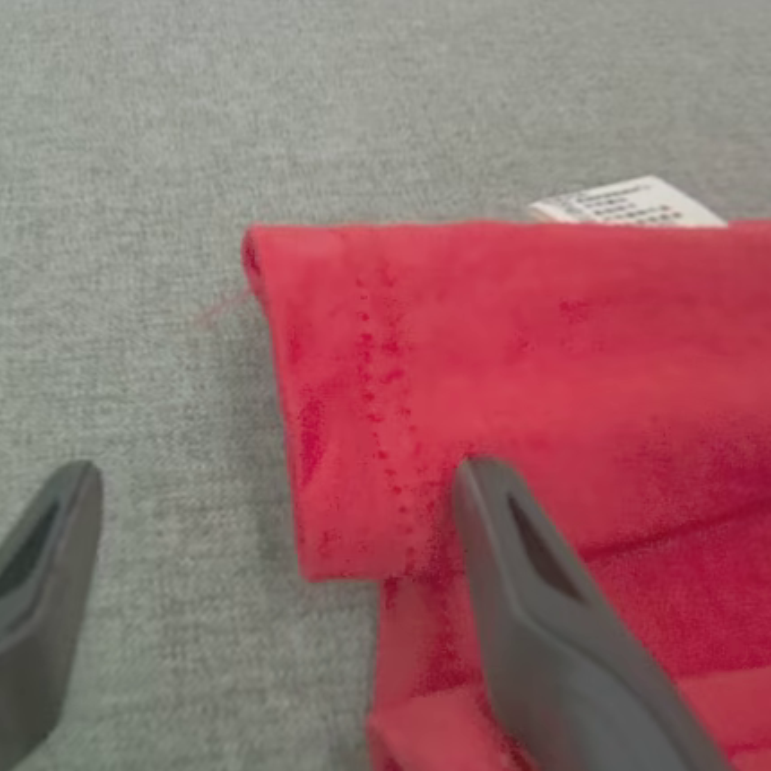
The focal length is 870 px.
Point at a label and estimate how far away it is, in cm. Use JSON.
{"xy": [623, 198], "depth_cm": 16.9}
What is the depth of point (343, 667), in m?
0.113
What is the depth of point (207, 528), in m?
0.124
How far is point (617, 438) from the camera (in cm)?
11.2
